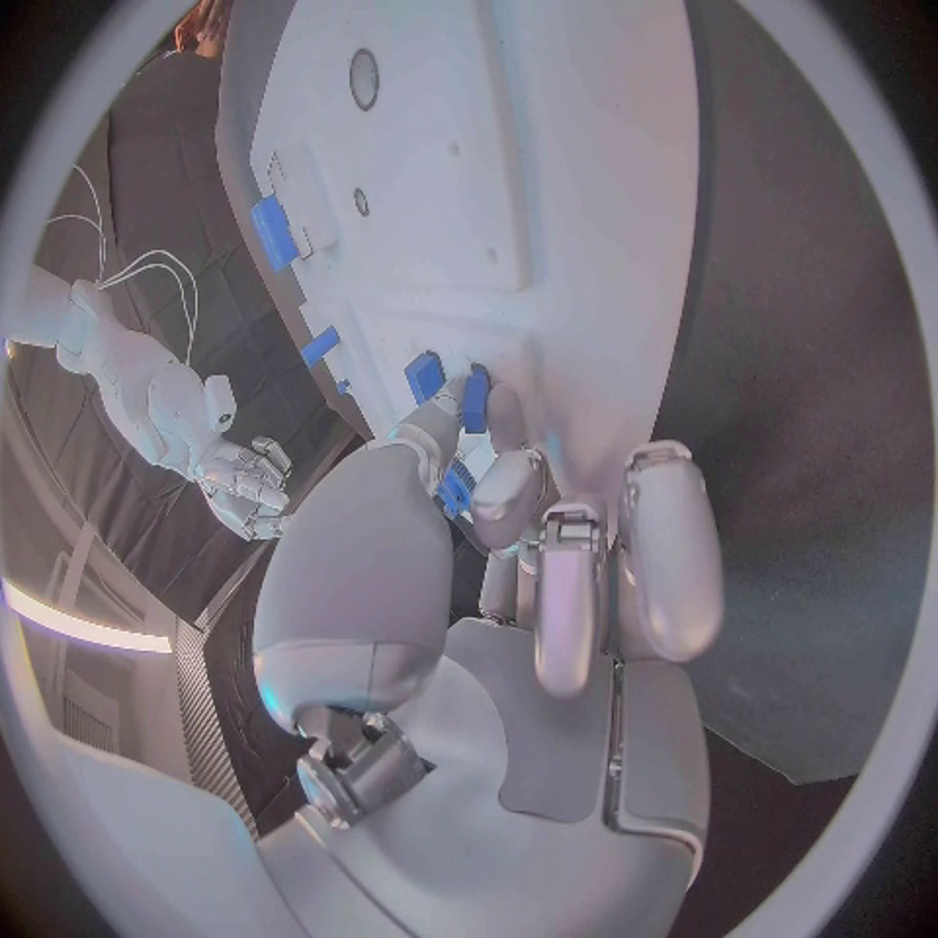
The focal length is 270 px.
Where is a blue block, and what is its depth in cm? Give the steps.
Location: (425, 376)
Endpoints: (408, 383), (443, 370)
Span in the image = sqrt((443 - 408)**2 + (383 - 370)**2) = 37 px
Physical span ~ 2.0 cm
Depth = focal length * physical span / span in the image = 270 * 2.0 / 37 = 14.6 cm
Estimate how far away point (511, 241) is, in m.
0.076
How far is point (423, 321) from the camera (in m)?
0.140
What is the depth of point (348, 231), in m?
0.134
